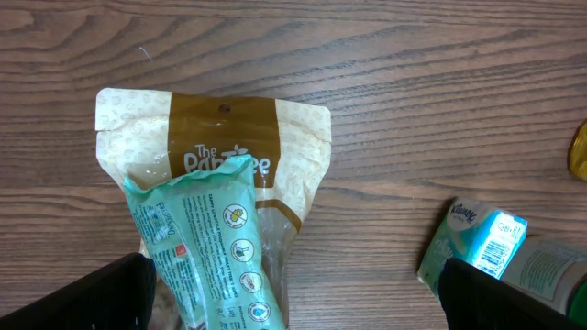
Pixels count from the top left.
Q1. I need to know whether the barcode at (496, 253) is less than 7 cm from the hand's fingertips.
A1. no

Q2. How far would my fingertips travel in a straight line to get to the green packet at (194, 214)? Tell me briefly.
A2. That's about 8.2 cm.

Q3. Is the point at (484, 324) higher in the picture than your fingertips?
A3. No.

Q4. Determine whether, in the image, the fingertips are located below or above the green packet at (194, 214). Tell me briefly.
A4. The fingertips appear below the green packet at (194, 214) in the image.

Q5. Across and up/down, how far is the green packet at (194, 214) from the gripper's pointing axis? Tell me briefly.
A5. Go 5.2 cm to the left and 2.0 cm down.

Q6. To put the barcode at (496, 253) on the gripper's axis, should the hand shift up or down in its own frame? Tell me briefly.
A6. Move down.

